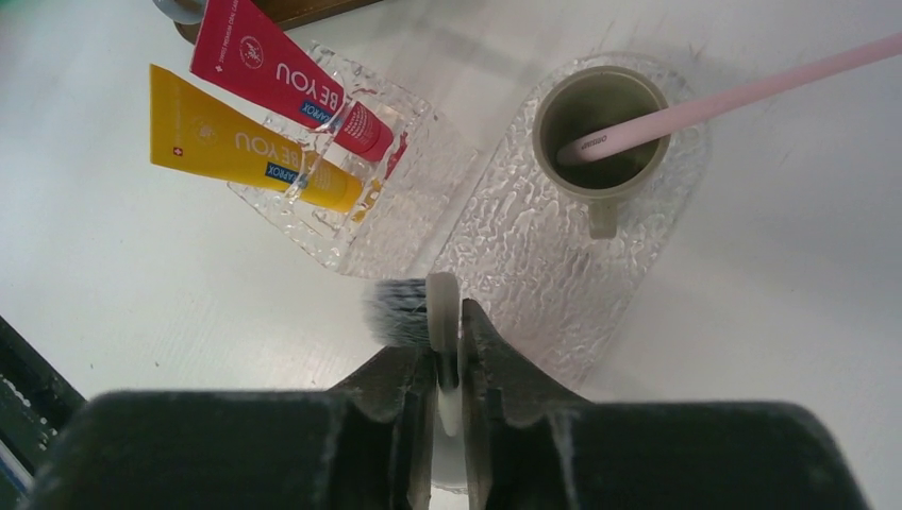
Distance from the claw tips to the brown-grey mug seen at (601, 121) is estimated at 6.3 inches.
